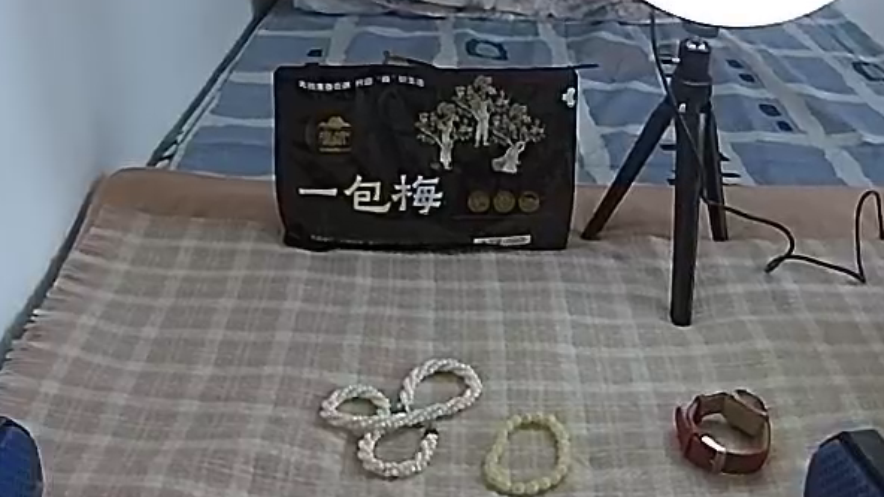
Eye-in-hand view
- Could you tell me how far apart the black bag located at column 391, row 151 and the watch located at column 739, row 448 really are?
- 34.3cm.
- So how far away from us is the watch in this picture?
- 52.1cm.
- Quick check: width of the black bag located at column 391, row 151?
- 14.4cm.
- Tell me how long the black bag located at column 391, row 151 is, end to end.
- 23.3cm.
